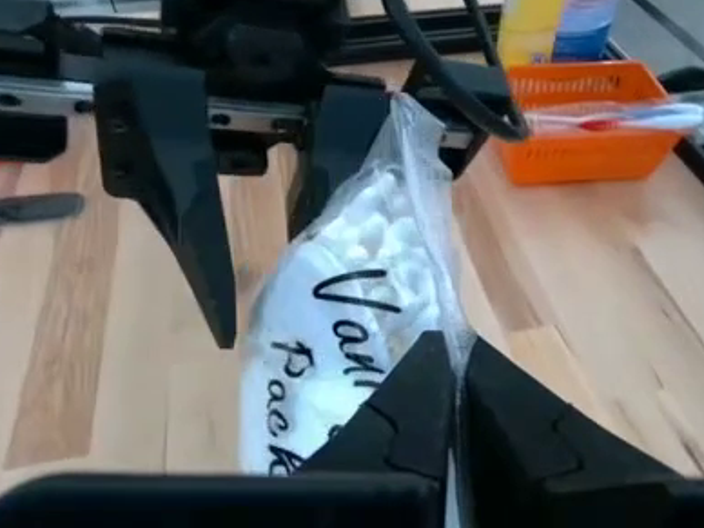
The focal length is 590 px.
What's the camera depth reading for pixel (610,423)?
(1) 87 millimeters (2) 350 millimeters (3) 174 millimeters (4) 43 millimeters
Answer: 2
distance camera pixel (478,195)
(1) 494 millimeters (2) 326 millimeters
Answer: 1
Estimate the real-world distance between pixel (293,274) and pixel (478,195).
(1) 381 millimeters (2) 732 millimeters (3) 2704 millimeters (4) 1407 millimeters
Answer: 1
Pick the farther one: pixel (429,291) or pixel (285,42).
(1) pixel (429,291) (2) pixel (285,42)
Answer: 2
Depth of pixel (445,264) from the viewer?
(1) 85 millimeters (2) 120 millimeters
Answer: 2
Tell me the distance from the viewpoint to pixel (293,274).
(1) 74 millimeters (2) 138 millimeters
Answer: 2
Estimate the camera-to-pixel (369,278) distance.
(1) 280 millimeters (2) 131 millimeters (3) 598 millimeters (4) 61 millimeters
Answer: 2
